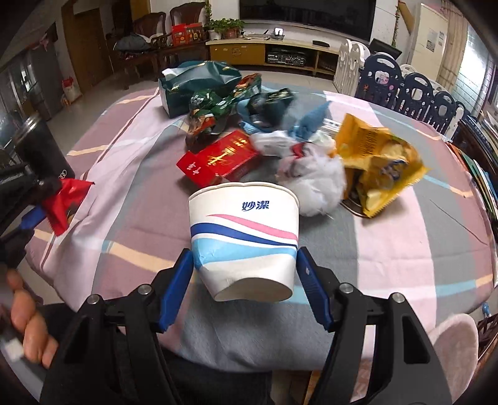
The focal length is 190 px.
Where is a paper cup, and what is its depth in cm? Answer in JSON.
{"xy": [244, 240], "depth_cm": 10.9}
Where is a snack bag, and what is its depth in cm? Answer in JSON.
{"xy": [377, 168], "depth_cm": 17.8}
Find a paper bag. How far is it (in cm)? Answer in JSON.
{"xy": [193, 84], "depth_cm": 29.5}
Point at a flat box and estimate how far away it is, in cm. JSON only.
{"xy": [219, 160], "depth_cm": 21.9}
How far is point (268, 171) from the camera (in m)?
0.237
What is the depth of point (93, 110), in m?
1.717
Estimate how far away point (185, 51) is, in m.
1.620
